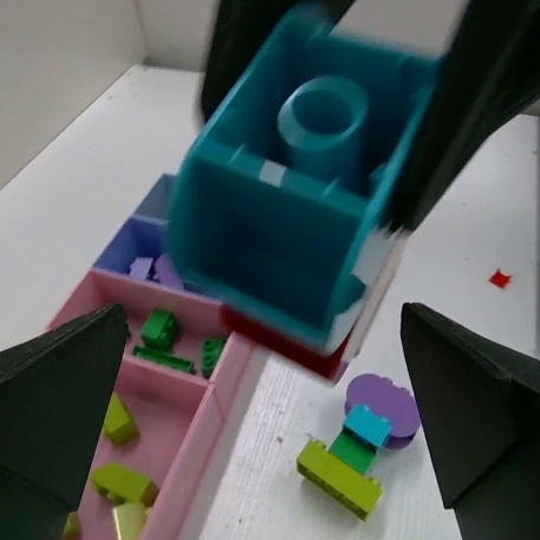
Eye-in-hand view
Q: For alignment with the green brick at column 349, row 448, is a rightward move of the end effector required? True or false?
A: True
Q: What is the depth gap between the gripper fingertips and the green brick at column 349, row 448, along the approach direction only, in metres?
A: Roughly 0.030 m
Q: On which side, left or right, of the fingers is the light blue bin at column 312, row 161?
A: Right
